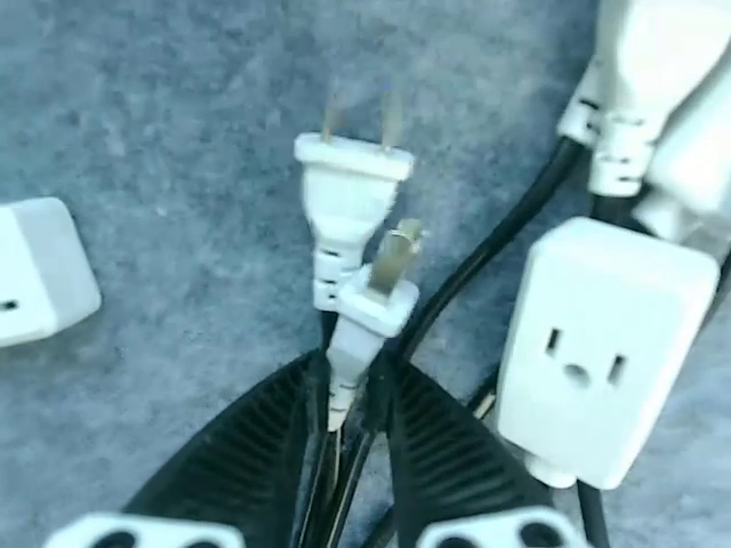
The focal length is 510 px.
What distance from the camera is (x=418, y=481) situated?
8.8 centimetres

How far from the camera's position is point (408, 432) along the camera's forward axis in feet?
0.33

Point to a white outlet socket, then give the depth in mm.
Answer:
[605, 343], 92 mm

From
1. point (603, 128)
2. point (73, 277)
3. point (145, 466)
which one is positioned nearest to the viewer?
point (603, 128)

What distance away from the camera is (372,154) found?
10.4cm

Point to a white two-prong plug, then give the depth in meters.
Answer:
[377,291], 0.104 meters

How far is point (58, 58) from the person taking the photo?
114mm

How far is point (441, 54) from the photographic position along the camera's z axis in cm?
10.8

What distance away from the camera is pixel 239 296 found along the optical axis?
12.5 centimetres

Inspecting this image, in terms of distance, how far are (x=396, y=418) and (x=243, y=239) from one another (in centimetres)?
5.4

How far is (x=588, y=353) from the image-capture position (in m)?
0.09

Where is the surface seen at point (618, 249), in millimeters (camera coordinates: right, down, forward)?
(41, -4, 89)

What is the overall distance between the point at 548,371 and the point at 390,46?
0.241ft

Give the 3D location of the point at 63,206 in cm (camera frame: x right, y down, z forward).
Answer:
(-7.4, -1.6, 12.1)

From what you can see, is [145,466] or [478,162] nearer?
[478,162]

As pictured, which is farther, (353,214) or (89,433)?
(89,433)

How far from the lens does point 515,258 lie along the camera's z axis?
0.12 meters
